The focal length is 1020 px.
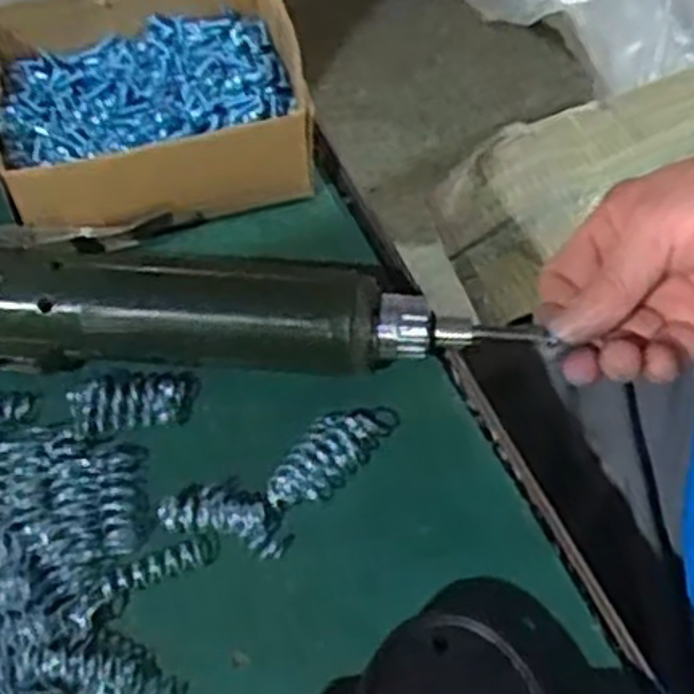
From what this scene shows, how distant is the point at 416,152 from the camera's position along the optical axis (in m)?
1.29

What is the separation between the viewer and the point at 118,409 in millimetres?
391

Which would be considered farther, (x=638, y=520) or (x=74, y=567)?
(x=638, y=520)

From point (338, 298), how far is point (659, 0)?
768mm

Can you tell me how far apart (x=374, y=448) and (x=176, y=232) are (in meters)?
0.13

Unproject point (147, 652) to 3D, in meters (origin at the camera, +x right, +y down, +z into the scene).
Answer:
(-0.069, 0.106, 0.354)

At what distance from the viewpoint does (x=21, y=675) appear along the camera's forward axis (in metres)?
0.34

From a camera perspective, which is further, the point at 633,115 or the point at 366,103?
the point at 366,103

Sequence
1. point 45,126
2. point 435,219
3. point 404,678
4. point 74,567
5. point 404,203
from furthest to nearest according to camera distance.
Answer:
point 404,203 → point 435,219 → point 45,126 → point 74,567 → point 404,678

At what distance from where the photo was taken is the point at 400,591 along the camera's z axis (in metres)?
0.36

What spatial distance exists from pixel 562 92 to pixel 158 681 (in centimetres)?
114.7

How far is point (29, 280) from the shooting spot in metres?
0.39

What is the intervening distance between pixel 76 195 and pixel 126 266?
0.04 m

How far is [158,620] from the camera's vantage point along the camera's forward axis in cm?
35.9

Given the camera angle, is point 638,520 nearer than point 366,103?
Yes

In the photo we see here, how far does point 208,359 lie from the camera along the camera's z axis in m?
0.39

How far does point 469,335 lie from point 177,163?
0.13 metres

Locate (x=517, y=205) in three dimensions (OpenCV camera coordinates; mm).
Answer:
(106, -88, 627)

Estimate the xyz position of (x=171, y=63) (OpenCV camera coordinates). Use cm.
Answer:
(-7.6, -12.3, 44.8)

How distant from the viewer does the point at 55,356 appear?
388 mm

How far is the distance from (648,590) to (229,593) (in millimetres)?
179

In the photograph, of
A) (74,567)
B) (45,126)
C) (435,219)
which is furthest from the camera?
(435,219)

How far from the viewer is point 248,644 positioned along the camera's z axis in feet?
1.17
